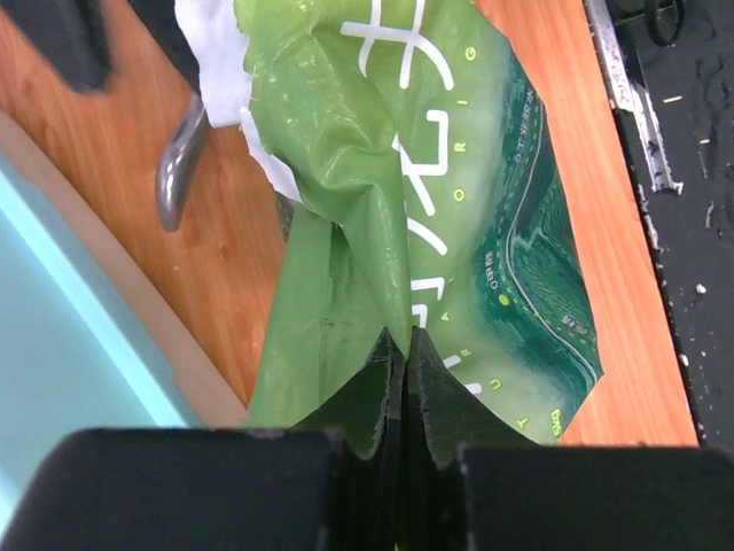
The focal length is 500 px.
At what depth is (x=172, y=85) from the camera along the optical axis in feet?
1.125

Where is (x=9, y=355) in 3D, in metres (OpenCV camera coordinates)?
(-0.148, 0.033, 0.217)

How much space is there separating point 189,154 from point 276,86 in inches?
7.77

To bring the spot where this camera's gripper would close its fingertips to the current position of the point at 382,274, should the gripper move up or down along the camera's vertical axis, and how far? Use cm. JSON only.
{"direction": "up", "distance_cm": 1.9}

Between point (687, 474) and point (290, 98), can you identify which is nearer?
point (687, 474)

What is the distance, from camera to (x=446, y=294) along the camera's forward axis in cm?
15.9

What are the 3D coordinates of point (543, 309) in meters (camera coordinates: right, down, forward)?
(0.065, 0.012, 0.178)

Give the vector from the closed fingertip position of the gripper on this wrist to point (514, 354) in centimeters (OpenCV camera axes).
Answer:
(3.8, 0.7, 1.3)

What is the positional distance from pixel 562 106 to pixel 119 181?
296 mm

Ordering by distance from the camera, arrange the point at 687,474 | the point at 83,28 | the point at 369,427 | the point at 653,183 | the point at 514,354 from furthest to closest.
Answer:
the point at 653,183, the point at 514,354, the point at 83,28, the point at 369,427, the point at 687,474

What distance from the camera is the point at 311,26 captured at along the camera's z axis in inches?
4.63

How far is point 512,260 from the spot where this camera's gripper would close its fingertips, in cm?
5.6

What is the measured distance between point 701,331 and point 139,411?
1.022 feet

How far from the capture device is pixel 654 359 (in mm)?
287

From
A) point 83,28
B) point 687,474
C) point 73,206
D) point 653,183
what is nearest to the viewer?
point 687,474

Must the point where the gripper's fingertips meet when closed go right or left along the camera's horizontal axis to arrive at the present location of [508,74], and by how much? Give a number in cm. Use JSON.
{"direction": "right", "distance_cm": 3.3}

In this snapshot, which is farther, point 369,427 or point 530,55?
point 530,55

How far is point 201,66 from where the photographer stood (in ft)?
0.453

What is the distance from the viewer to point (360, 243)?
12.8 cm

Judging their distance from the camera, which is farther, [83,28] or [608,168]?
[608,168]

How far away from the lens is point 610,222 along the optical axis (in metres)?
0.290

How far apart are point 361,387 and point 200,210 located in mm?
276

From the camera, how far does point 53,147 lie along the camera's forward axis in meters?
0.362

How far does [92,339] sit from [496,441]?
0.756ft

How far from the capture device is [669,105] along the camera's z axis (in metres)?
0.278

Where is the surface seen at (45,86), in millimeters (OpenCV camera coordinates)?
(-222, -131, 362)

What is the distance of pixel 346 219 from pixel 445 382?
53 mm
